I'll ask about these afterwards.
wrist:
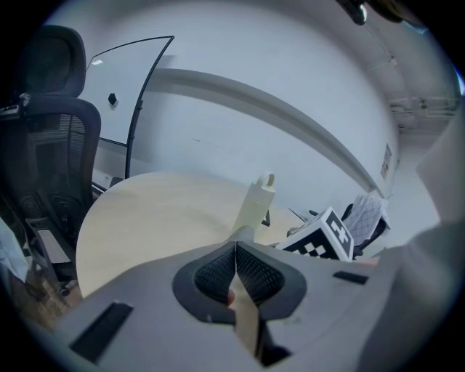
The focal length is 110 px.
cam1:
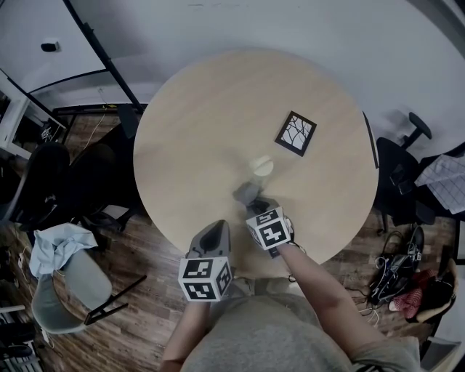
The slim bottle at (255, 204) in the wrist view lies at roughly 0.225 metres from the camera.
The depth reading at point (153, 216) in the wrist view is 0.263 metres.
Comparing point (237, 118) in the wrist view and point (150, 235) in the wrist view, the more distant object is point (237, 118) in the wrist view.
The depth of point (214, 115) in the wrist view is 0.800 metres.
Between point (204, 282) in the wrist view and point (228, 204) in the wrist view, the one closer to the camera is point (204, 282) in the wrist view.
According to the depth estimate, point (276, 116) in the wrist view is 0.802 metres from the camera.
